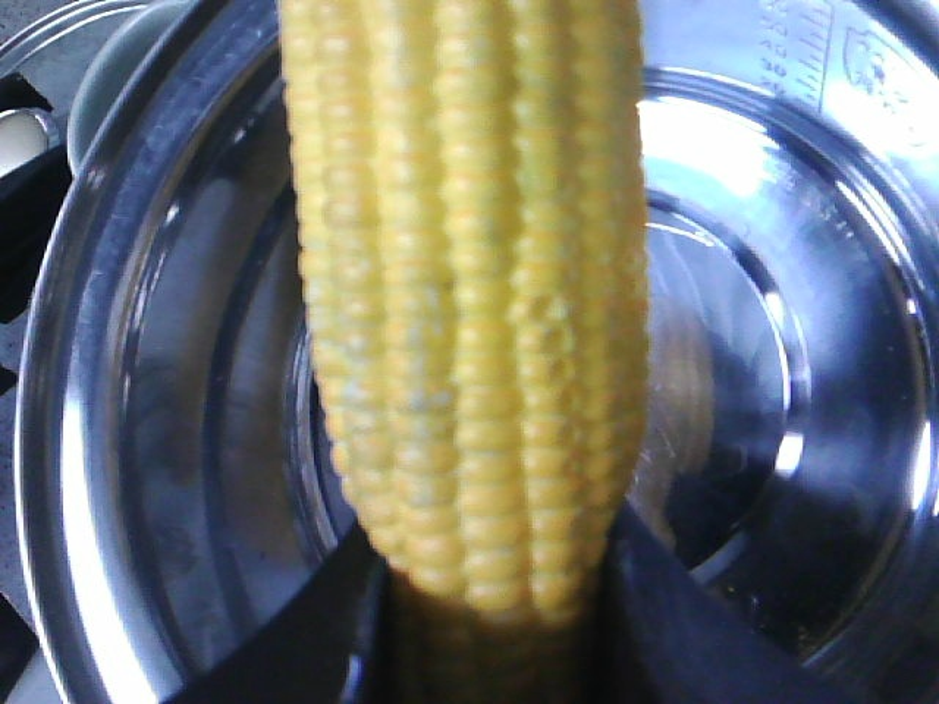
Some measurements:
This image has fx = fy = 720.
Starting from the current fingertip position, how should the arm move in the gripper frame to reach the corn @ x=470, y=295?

2 mm to the left; 49 mm up; 28 mm back

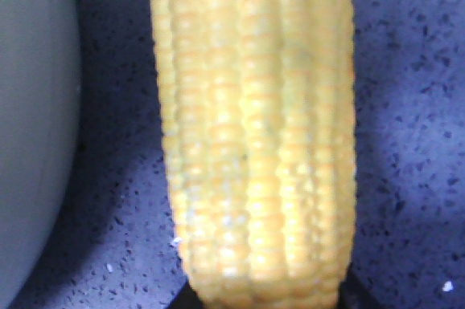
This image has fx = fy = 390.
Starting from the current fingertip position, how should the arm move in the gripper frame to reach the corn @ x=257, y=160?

2 mm to the left; 48 mm up; 23 mm back

